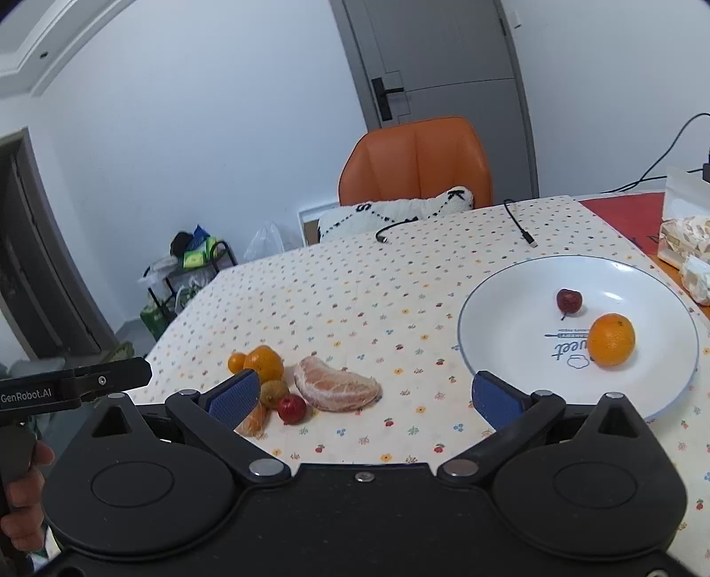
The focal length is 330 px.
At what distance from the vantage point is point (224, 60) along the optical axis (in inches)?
54.55

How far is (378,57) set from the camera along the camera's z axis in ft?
4.547

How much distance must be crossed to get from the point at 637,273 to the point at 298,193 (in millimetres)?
1770

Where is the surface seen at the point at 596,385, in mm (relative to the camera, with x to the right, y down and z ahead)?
(175, 70, 200)

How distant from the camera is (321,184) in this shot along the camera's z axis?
177.0 cm

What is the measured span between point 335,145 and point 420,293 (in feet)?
4.973

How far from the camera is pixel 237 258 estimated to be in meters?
2.016

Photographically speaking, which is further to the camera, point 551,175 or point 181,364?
point 551,175

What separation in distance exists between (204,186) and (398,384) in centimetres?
194.3

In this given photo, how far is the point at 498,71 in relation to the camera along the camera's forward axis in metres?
1.371

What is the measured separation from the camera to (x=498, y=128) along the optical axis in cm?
153.7

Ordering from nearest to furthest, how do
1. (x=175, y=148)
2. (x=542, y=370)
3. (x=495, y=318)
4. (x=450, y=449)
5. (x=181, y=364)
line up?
(x=450, y=449)
(x=542, y=370)
(x=495, y=318)
(x=181, y=364)
(x=175, y=148)

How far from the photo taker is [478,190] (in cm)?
81.3

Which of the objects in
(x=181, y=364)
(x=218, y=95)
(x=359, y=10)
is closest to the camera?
(x=181, y=364)

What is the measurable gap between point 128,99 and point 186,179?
75.1 cm

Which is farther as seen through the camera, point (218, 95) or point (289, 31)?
point (218, 95)

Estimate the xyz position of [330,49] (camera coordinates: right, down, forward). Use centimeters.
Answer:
(-17.8, -126.1, 137.7)

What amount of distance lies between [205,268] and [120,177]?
0.966 m

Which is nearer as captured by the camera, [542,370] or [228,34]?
[542,370]

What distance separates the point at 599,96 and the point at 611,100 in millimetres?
74

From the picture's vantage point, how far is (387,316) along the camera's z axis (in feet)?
1.186

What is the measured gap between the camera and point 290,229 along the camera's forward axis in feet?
6.132

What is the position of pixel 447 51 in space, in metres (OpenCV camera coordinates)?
(0.425, -1.246, 1.343)
